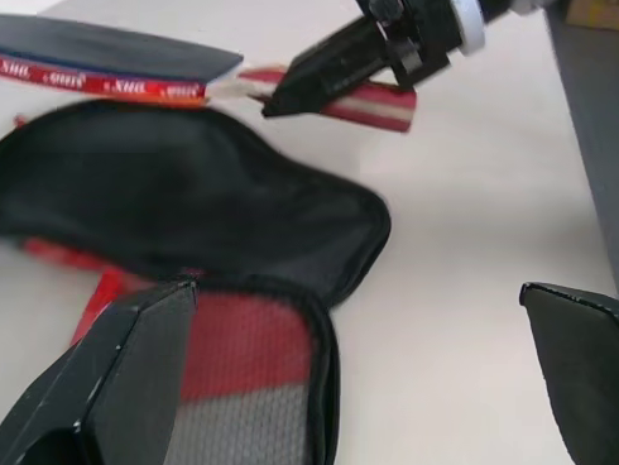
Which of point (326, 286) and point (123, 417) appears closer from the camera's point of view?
point (123, 417)

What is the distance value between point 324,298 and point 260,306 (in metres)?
0.034

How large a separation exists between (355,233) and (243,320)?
0.093 m

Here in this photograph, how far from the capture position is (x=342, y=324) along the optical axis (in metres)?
0.255

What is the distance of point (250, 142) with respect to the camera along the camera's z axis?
0.355 m

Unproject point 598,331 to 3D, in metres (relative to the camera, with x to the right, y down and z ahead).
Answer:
(0.045, 0.016, 0.076)

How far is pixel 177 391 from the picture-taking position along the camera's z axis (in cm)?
9.1

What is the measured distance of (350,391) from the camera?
0.733 feet

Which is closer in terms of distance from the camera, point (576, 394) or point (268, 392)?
point (576, 394)

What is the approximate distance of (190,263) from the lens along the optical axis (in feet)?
0.907

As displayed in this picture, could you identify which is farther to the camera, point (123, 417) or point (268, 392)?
point (268, 392)

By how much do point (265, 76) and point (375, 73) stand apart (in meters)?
0.059

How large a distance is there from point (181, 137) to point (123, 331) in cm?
31.3

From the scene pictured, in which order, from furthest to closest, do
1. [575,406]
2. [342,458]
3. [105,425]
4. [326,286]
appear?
[326,286] → [342,458] → [575,406] → [105,425]

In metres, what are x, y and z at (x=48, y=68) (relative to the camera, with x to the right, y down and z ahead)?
(-0.119, -0.075, 0.231)

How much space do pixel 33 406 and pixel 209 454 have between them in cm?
15.4

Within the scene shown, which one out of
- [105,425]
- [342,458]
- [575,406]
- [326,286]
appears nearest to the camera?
[105,425]

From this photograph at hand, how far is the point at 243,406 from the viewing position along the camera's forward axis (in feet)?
0.697

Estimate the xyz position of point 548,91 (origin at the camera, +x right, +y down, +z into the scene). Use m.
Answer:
(0.220, -0.130, 0.456)

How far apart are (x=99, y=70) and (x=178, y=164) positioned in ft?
0.385

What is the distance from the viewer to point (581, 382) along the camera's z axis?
79mm

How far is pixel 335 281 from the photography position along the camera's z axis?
27.1 centimetres

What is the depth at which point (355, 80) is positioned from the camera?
25.4 centimetres
